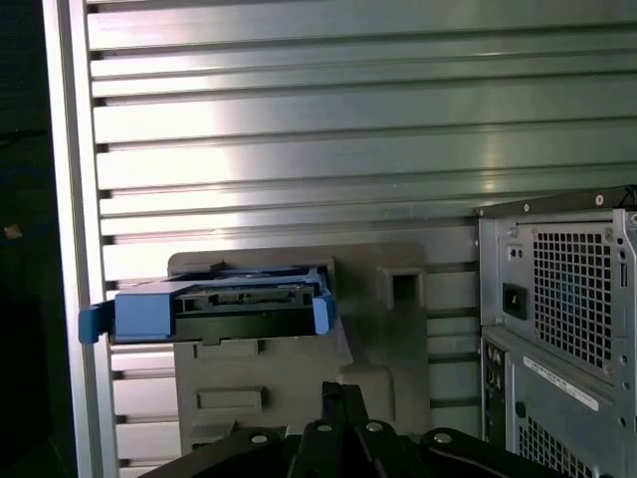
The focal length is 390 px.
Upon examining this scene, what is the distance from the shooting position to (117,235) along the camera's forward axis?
343 mm

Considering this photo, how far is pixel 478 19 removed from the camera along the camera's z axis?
1.092 ft

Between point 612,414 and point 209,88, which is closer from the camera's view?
point 612,414

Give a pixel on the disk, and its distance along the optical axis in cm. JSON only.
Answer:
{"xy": [221, 303], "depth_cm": 18.8}

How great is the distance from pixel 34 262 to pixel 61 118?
103.6cm

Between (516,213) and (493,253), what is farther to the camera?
(493,253)

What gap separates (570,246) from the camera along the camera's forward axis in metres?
0.236

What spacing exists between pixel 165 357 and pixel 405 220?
24.0 cm

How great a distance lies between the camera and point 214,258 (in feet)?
1.100

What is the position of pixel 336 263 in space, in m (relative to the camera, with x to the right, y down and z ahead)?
(0.015, 0.017, 0.334)

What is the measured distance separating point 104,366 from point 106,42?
281 mm

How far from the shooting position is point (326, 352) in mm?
334

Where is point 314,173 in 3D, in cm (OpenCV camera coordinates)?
(-0.4, -6.0, 33.7)

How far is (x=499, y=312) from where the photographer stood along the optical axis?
32.6 cm

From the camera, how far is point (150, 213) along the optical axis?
340 mm

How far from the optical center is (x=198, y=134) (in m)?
0.336

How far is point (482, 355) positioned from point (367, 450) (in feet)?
0.870

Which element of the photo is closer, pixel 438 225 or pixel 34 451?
pixel 438 225
